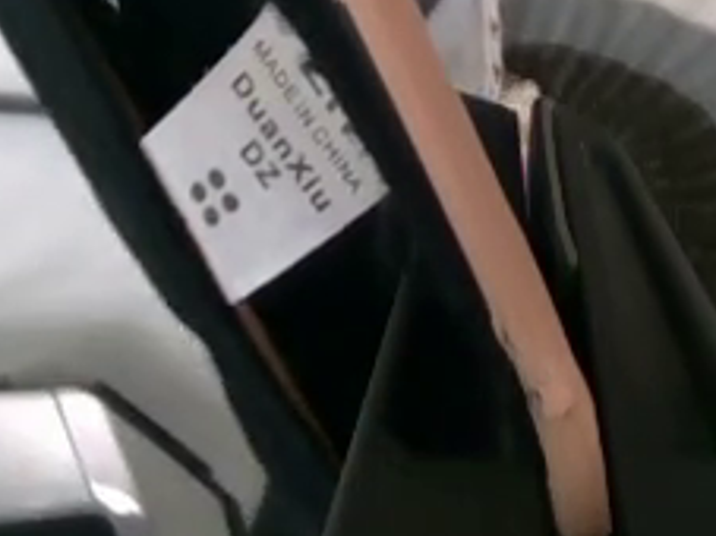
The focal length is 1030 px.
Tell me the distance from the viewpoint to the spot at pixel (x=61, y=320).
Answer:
~1079 mm
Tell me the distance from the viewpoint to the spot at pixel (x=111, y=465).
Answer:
~819 mm
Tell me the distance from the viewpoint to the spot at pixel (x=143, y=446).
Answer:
~840 mm
